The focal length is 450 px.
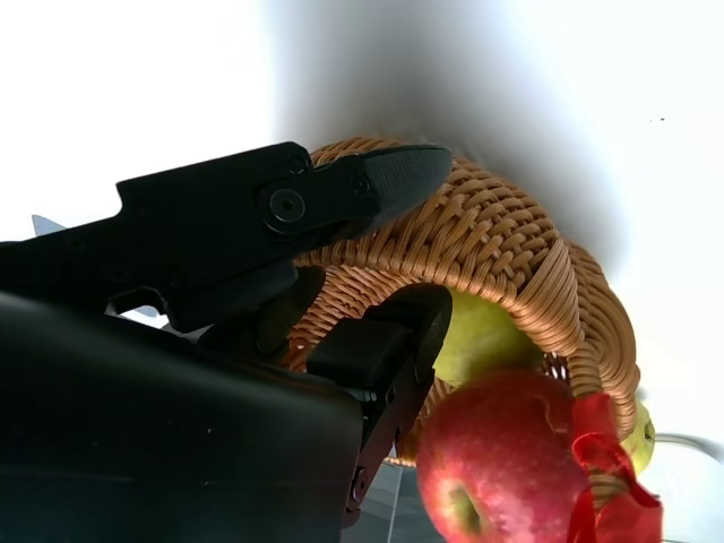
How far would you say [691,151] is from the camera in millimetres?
180

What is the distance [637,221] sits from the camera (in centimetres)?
21.1

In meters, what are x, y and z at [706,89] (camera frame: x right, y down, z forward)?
(0.125, -0.068, 0.161)

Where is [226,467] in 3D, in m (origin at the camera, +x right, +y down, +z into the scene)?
(-0.022, 0.030, 0.069)

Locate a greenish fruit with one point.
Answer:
(481,334)

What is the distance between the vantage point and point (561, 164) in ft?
0.644

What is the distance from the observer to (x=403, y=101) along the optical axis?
188 mm

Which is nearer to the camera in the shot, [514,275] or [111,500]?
[111,500]

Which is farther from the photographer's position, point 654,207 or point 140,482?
point 654,207

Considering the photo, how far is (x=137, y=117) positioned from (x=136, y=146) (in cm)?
2.1

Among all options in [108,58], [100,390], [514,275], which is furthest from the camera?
[108,58]

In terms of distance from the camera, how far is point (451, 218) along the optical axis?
0.457 feet

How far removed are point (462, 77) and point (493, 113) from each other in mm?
21

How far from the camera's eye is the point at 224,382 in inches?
2.76

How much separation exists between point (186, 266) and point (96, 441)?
0.096 ft

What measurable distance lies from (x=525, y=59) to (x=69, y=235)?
162 millimetres

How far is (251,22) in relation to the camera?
0.567 feet

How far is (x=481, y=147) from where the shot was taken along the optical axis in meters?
0.197
